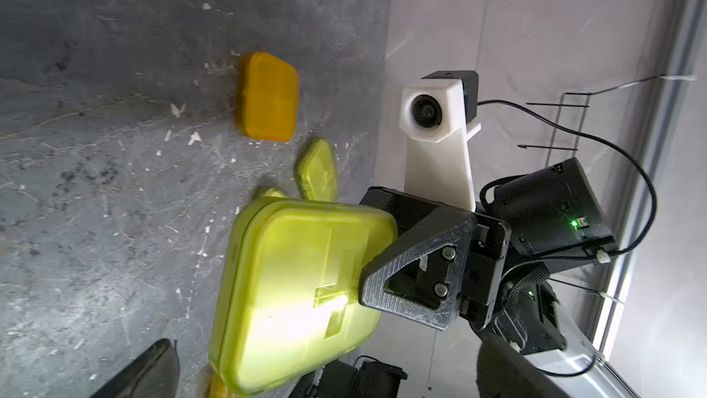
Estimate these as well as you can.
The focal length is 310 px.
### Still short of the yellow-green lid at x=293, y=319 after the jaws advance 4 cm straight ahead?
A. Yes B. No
B

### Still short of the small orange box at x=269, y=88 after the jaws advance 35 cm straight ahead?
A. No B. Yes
A

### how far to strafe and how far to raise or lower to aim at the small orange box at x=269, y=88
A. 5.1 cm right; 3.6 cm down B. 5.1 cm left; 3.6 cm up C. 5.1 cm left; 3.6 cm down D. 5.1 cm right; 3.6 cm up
B

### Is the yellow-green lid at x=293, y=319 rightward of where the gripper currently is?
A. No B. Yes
A

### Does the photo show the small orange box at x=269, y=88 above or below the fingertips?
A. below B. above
B

